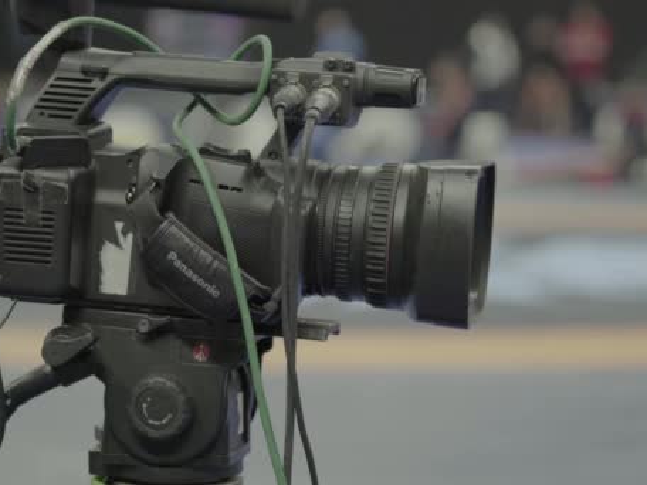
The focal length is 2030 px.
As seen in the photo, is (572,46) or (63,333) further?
(572,46)

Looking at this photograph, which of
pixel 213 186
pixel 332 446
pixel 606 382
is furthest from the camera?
pixel 606 382

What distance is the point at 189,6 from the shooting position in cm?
249

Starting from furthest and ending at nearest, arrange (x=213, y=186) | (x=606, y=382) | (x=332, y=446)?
(x=606, y=382), (x=332, y=446), (x=213, y=186)

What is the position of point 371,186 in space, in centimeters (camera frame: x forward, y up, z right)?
(229, 6, 5)

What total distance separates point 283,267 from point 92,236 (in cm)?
31

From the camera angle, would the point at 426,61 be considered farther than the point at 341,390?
Yes

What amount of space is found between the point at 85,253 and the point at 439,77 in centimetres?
1430

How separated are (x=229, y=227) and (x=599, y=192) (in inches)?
462

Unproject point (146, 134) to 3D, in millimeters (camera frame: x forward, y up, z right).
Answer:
(13635, 728, -1185)

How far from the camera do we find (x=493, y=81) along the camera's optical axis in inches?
649

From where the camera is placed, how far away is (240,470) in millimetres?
2401

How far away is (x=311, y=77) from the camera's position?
88.2 inches

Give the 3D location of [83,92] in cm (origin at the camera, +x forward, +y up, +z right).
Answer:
(236, 17, -28)

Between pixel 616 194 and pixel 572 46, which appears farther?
pixel 572 46

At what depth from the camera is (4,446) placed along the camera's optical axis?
14.5ft

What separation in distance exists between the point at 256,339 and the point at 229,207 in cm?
18

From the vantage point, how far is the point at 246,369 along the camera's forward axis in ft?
7.87

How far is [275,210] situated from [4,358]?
3.50 m

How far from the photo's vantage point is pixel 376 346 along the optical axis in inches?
240

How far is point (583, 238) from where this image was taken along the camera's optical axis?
32.4 feet

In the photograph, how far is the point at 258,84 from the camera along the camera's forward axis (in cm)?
226

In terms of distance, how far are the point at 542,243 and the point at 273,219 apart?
24.4 feet
